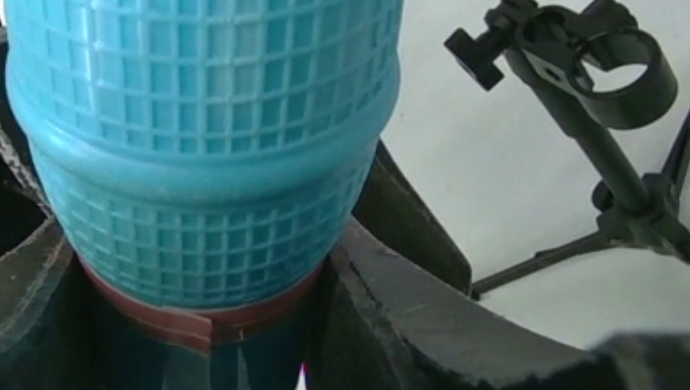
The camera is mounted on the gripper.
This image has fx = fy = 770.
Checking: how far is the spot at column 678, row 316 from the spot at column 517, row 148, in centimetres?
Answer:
14.6 centimetres
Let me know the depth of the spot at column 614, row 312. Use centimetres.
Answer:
42.9 centimetres
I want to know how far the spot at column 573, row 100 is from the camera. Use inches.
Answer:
12.8 inches
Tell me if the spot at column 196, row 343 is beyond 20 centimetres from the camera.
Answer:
no
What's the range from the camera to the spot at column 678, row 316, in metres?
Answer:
0.411 metres
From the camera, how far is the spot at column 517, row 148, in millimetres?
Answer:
516 millimetres
